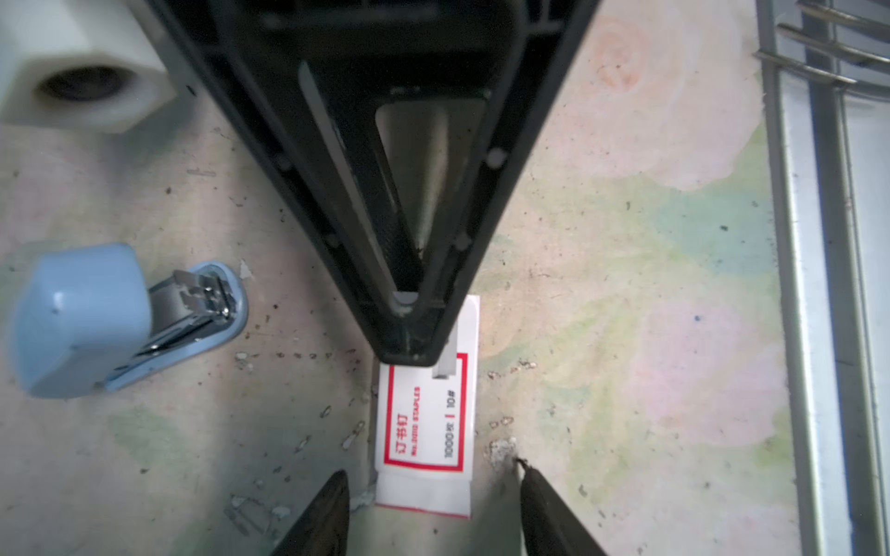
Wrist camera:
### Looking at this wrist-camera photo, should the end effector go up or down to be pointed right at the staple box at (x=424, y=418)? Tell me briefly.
Looks like up.

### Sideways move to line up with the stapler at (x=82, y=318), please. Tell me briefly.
8.1 cm to the left, more or less.

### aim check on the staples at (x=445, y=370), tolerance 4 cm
yes

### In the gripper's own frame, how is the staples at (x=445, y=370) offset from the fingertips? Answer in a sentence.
Move the gripper 0.5 cm to the right, 2.3 cm up and 2.1 cm forward.

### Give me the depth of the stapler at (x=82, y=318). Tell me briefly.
Maybe 7.3 cm.

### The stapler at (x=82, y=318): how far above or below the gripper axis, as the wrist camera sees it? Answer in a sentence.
Nudge it 5.2 cm up.

